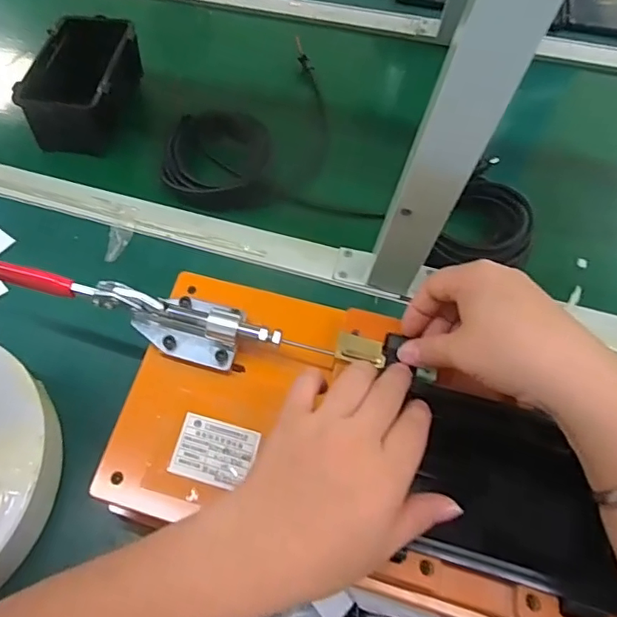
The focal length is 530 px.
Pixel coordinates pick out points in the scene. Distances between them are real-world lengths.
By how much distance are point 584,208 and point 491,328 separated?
1.358 metres

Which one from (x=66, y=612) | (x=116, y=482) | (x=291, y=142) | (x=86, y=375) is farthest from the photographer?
(x=291, y=142)

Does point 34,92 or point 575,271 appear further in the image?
point 575,271

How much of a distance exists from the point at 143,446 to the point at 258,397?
0.086 metres

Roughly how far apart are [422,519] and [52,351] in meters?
0.335

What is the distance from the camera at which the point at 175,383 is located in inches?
15.12

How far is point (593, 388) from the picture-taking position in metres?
0.281

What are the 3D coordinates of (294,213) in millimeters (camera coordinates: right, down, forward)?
(-20, -118, 640)

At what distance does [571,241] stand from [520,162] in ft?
0.863

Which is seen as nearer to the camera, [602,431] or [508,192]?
[602,431]

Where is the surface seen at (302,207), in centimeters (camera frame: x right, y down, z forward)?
(-1.1, -12.5, 64.3)

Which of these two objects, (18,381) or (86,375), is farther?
(86,375)

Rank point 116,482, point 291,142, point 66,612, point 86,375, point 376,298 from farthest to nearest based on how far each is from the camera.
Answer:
point 291,142, point 376,298, point 86,375, point 116,482, point 66,612

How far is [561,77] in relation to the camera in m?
1.293

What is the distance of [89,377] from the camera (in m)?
0.451

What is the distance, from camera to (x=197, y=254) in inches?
20.79

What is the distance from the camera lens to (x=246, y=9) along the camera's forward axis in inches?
30.59

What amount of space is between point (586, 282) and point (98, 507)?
4.774ft

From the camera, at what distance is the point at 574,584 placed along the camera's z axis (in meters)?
0.371

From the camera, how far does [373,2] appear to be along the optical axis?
791 millimetres

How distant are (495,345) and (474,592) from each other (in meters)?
0.138

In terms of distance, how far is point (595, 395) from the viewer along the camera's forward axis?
0.280m

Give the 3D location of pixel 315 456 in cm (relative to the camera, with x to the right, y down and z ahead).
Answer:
(0.1, 7.7, 29.6)
